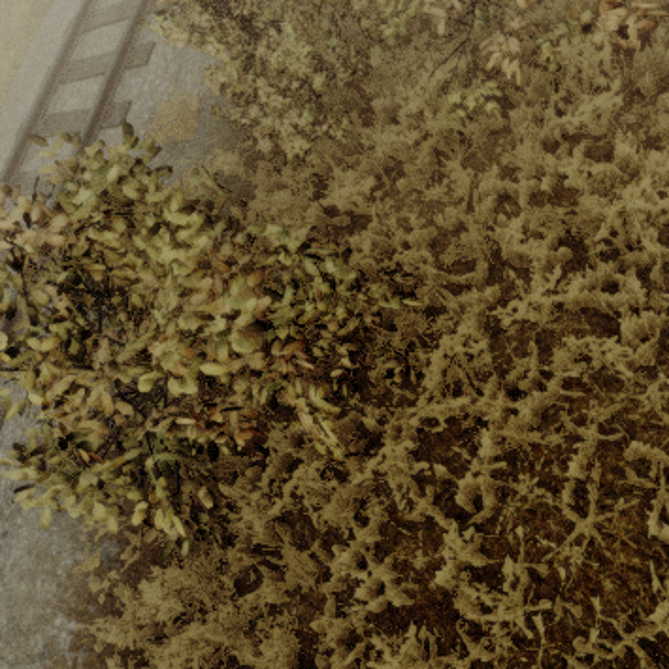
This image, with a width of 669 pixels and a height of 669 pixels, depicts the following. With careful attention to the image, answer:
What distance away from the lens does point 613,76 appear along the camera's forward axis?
535cm

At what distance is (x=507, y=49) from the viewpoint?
16.4 feet

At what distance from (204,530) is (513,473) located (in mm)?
2560

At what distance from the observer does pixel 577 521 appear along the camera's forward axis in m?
4.35

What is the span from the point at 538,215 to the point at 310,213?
2.32m

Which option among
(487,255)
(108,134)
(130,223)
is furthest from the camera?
(108,134)

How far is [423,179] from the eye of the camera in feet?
20.1

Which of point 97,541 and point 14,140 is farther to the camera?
point 14,140

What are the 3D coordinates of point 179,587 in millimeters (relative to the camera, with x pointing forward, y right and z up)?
(5613, -1352, -2128)

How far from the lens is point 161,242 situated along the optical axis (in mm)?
3988

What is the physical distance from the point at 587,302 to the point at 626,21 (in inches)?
96.5

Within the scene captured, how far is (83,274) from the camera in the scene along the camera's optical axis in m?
4.22

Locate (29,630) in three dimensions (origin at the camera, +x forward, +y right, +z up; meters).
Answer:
(6.16, -2.91, -2.74)

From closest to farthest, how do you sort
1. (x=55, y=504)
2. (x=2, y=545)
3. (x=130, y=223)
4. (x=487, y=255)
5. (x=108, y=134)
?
(x=130, y=223) → (x=55, y=504) → (x=487, y=255) → (x=2, y=545) → (x=108, y=134)

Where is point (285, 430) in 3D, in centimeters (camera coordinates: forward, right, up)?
(576, -46, -83)

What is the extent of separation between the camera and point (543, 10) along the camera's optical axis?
18.9ft

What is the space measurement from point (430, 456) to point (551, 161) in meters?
2.82

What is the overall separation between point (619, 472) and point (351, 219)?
3.46 m

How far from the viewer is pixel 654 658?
435cm

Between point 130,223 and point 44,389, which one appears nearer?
point 44,389

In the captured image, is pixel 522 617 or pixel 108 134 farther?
pixel 108 134

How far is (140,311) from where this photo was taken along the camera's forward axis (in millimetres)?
4834

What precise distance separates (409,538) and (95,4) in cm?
950
